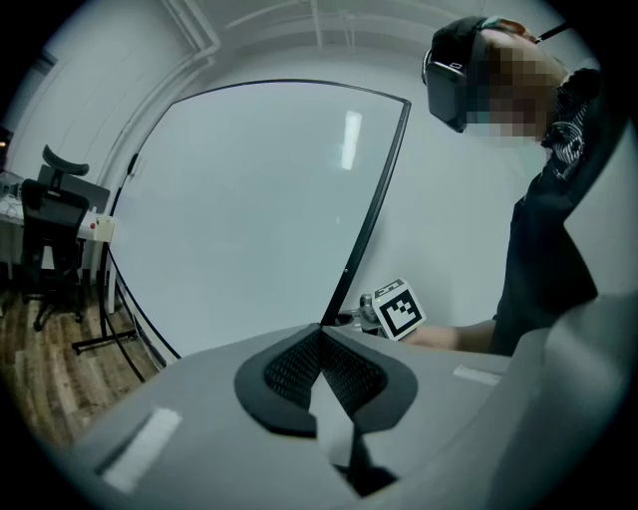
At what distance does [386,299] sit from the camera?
0.19 metres

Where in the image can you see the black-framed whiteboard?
[249,219]

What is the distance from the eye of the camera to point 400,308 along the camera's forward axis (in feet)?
0.62

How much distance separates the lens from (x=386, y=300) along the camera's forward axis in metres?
0.19
